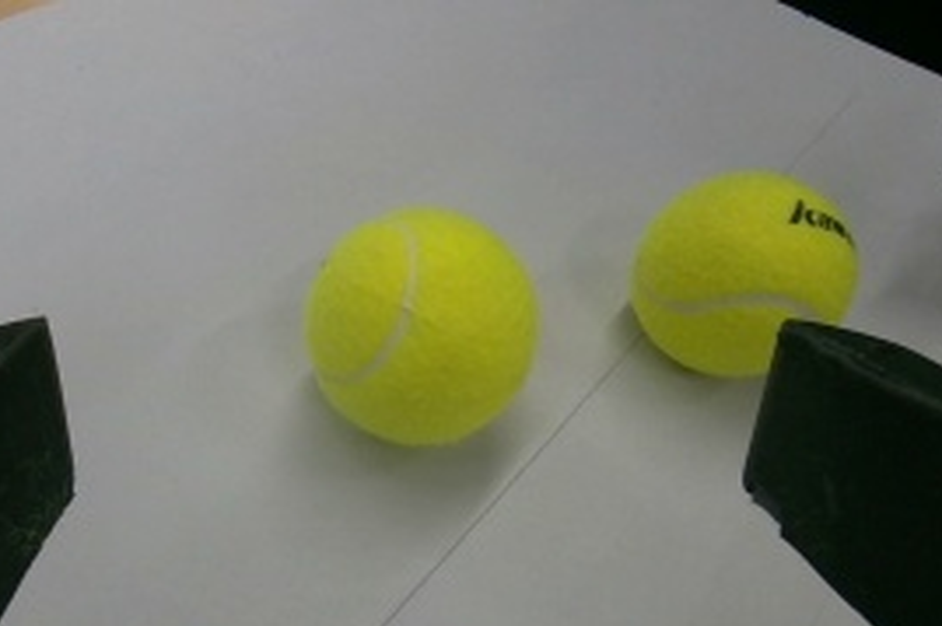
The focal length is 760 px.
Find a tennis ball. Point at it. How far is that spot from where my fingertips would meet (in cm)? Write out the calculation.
Where the fingertips would meet: at (393, 387), depth ≈ 10.8 cm
Tennis ball: at (418, 313), depth ≈ 18.8 cm
Ahead = object depth - fingertip depth = 18.8 - 10.8 = 8.0 cm
Right of the fingertips ≈ 1.0 cm
Down from the fingertips ≈ -2.2 cm
Straight-line distance = sqrt(ahead^2 + right^2 + down^2) = sqrt(8.0^2 + 1.0^2 + (-2.2)^2) = 8.4 cm
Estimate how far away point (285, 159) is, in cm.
30.4
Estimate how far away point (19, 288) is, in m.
0.25
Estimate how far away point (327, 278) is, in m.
0.20
